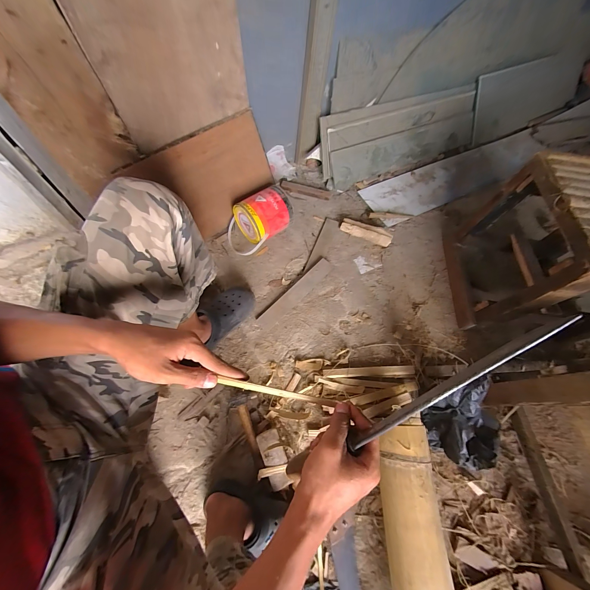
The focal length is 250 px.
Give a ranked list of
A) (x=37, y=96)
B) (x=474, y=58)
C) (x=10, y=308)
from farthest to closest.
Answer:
1. (x=474, y=58)
2. (x=37, y=96)
3. (x=10, y=308)

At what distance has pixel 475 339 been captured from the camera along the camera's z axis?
853 millimetres

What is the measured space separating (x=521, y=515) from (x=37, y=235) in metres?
1.666

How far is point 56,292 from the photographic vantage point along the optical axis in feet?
1.139

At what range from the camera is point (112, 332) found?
0.282 metres

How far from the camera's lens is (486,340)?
862 millimetres

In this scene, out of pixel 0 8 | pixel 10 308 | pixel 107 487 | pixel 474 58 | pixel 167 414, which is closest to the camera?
pixel 10 308

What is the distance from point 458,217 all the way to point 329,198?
0.578 m

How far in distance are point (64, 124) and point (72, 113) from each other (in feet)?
0.100

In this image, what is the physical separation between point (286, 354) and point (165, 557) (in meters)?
0.497

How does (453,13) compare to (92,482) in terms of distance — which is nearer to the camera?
(92,482)

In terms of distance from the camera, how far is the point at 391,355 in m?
0.780

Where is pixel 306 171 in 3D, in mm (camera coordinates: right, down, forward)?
(50, -545, 1104)

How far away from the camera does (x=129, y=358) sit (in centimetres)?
27.5

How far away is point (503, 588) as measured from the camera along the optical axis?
0.547 metres

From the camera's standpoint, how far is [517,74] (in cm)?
127.2

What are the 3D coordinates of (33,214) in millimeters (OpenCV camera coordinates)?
(-858, -262, 816)

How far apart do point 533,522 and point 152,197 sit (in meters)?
1.093

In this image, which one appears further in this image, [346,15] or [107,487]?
[346,15]

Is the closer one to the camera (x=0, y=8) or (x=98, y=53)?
(x=0, y=8)

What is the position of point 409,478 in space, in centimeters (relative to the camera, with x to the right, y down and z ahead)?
(24.2, 38.9, 52.8)

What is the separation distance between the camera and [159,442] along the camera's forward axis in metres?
0.668

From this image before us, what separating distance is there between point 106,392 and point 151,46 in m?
0.721
